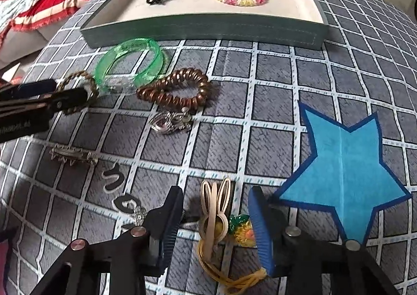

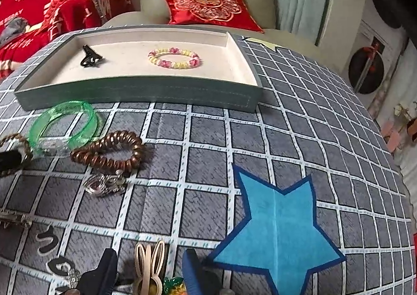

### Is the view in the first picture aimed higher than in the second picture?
no

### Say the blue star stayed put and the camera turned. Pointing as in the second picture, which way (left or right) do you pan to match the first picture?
left

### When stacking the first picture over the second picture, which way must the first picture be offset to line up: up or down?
down

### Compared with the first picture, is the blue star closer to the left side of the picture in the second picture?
yes

